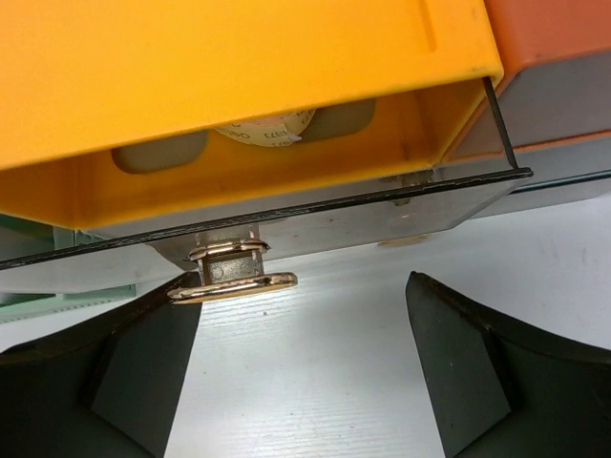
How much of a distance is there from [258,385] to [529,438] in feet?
0.885

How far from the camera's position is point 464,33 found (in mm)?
95

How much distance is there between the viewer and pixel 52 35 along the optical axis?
10.7cm

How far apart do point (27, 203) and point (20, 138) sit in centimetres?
4.6

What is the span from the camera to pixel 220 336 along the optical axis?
0.319 m

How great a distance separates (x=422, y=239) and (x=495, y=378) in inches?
9.62

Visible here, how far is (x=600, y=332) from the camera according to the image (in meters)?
0.289

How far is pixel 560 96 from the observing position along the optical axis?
0.377 ft

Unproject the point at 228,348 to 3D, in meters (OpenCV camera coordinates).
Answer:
(-0.062, 0.102, 0.316)

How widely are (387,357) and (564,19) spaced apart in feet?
0.861

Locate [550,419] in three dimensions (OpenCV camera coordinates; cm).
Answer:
(4.1, 3.2, 6.1)

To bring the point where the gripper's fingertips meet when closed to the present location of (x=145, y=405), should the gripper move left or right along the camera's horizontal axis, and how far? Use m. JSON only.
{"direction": "left", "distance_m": 0.041}

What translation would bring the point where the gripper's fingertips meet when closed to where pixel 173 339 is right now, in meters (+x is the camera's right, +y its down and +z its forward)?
(-0.040, 0.014, -0.032)

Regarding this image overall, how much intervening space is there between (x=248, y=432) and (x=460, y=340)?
265 millimetres

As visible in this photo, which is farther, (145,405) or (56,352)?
(145,405)

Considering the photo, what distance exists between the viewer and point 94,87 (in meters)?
0.105

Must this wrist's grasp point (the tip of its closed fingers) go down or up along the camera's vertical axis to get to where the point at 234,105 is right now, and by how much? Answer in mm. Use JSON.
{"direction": "up", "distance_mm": 54}

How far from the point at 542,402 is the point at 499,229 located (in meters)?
0.277

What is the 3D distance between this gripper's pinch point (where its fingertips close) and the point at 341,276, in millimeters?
171

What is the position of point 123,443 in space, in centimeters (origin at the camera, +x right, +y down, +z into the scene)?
(-4.1, 5.0, 8.6)

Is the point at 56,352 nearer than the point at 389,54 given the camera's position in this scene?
Yes

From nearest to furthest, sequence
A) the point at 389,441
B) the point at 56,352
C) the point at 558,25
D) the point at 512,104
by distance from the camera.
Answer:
the point at 56,352 < the point at 558,25 < the point at 512,104 < the point at 389,441

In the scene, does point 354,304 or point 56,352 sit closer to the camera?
point 56,352

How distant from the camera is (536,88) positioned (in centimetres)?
10.7

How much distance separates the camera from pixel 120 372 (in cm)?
8.5

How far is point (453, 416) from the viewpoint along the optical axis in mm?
100

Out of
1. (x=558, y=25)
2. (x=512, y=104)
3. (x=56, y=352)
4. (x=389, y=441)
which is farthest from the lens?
(x=389, y=441)
